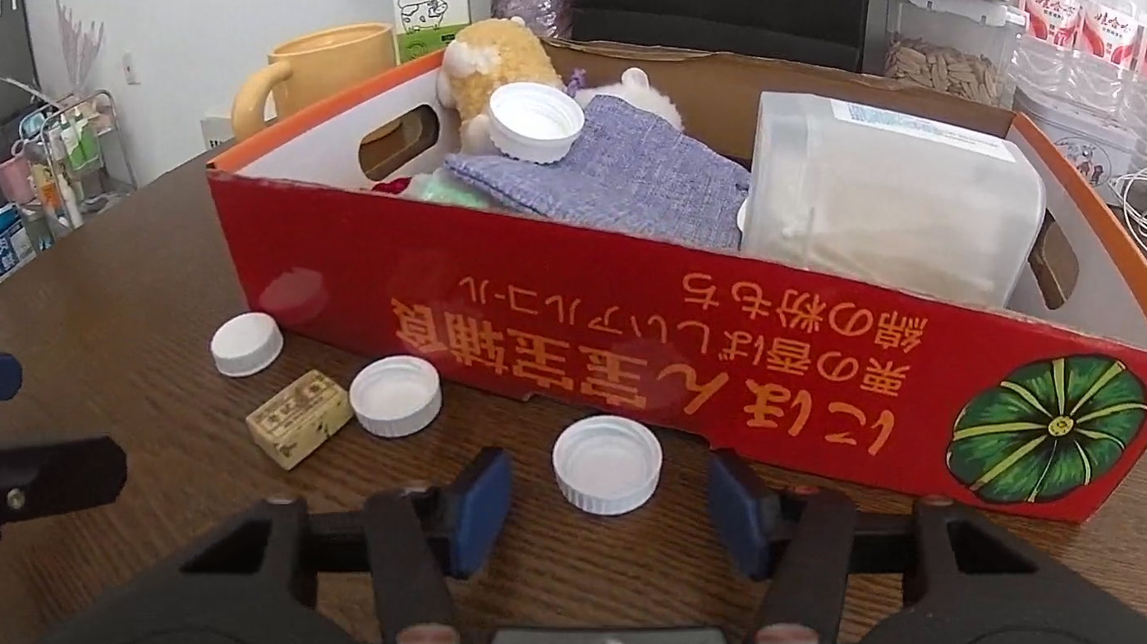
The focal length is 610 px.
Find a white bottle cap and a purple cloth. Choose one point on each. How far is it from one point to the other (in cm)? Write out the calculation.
White bottle cap: at (607, 459), depth: about 16.7 cm
Purple cloth: at (630, 174), depth: about 26.6 cm
Gap in the image plane: about 10.3 cm
Depth gap = 26.6 - 16.7 = 9.9 cm
Distance = sqrt(gap in the image plane^2 + depth gap^2) = sqrt(10.3^2 + 9.9^2) = 14.3 cm
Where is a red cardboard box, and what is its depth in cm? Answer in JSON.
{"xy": [1030, 411], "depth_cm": 13.0}
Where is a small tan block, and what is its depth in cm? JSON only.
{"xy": [310, 411], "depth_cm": 17.4}
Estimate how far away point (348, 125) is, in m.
0.253
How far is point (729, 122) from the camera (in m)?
0.342
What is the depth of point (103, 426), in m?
0.176
